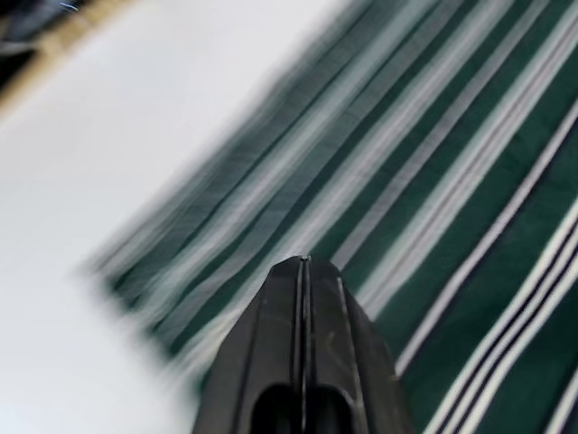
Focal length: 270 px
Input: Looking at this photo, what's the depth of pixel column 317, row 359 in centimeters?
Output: roughly 5.7 cm
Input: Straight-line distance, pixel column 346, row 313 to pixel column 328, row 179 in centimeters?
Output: roughly 12.7 cm
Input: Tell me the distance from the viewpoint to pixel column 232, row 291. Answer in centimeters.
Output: roughly 16.2 cm
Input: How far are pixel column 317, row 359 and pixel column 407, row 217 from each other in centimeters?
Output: roughly 12.2 cm
